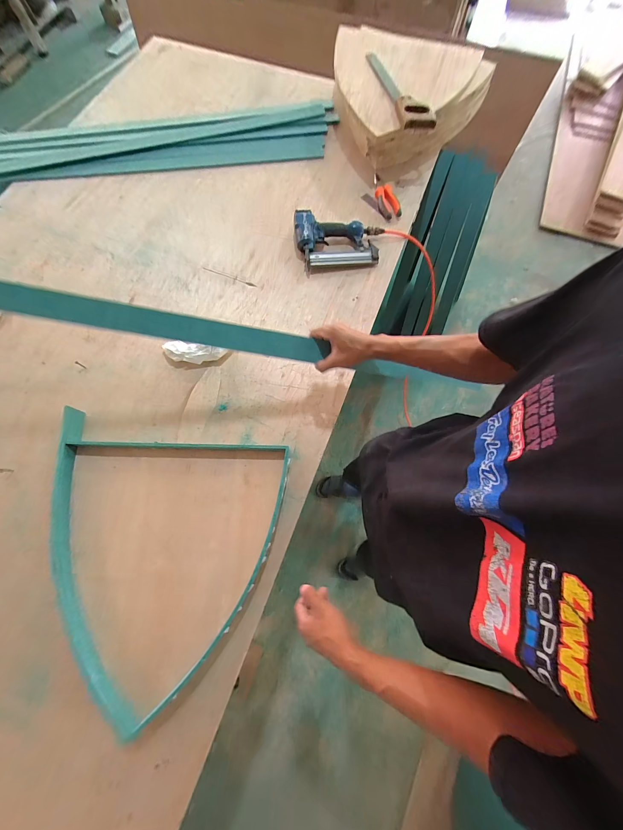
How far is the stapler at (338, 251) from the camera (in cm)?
81.7
